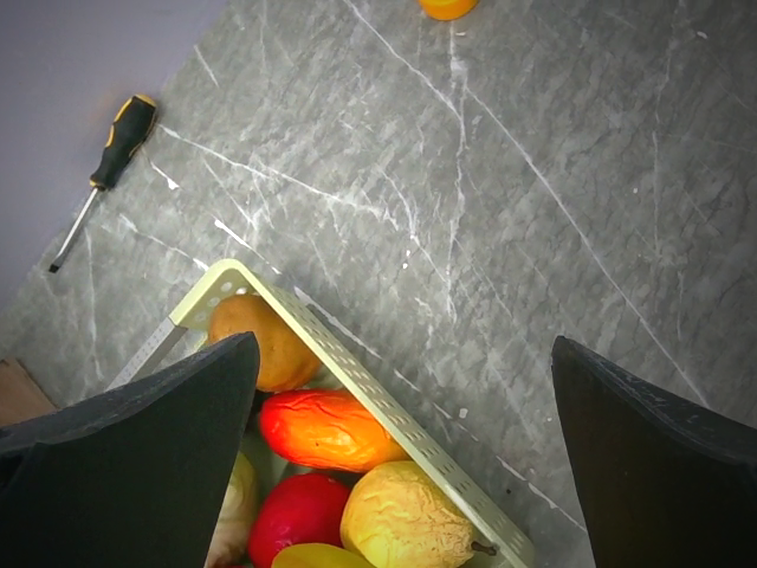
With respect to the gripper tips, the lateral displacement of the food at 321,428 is 64 mm to the left.
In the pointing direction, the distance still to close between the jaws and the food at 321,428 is 62 mm.
